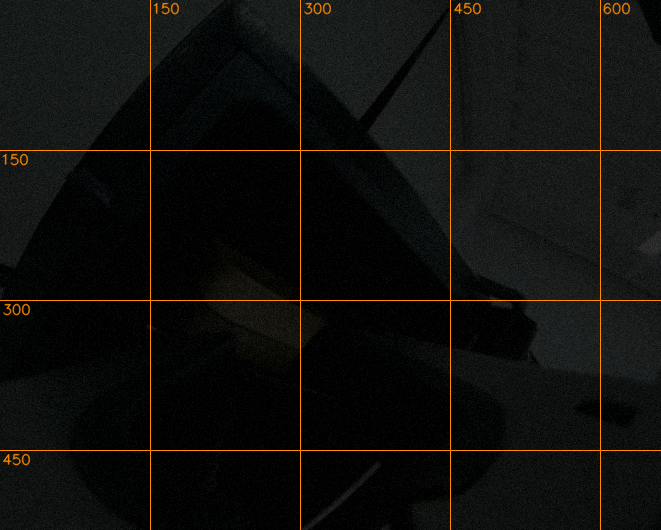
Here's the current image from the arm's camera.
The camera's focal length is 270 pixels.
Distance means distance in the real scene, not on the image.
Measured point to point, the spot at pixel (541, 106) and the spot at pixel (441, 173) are 1.04 metres apart.
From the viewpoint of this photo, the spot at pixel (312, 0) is 0.59 metres away.
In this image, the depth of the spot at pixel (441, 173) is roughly 2.14 metres.
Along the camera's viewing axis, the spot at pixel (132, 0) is 0.30 metres out.
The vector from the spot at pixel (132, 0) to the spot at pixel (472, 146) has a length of 2.74 metres.
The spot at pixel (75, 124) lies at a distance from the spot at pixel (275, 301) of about 0.57 metres.
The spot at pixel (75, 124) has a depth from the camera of 0.38 metres.
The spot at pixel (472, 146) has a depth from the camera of 2.32 metres.
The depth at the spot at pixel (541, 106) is 1.74 metres.
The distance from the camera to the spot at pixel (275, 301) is 0.29 metres.
